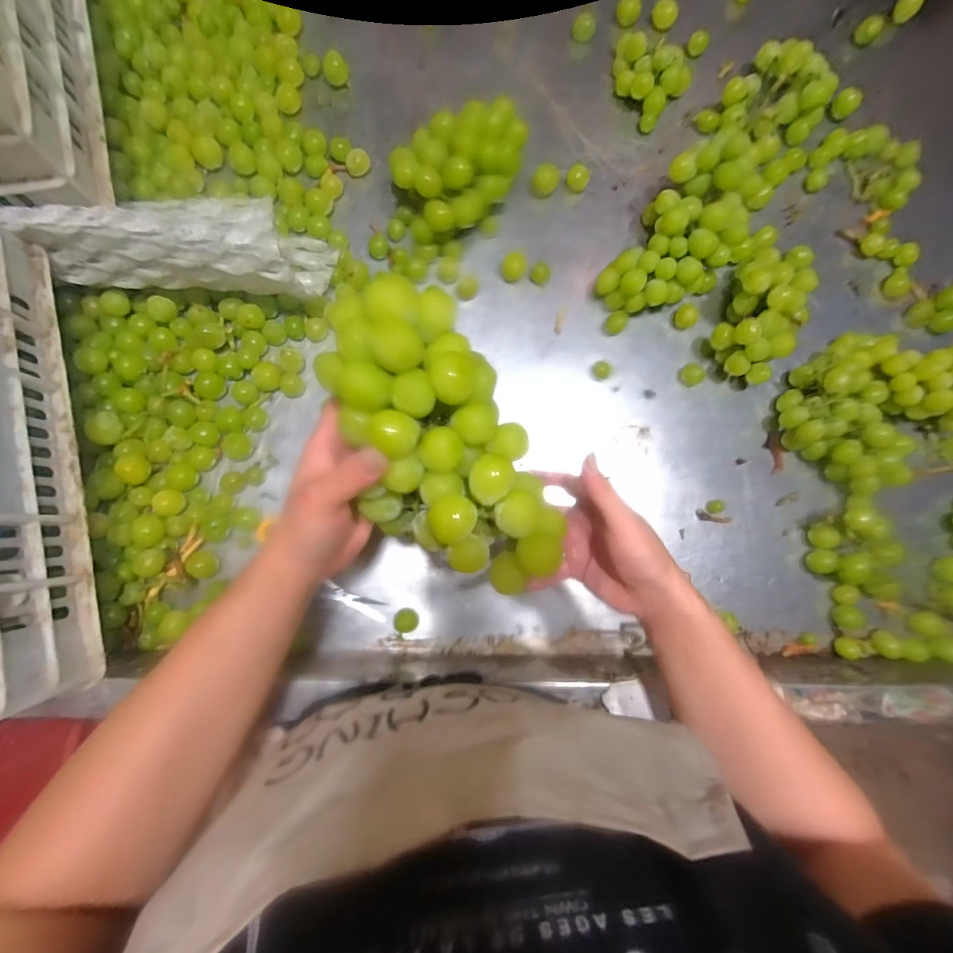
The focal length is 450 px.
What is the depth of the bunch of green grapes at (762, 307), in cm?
49.1
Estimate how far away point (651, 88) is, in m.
0.513
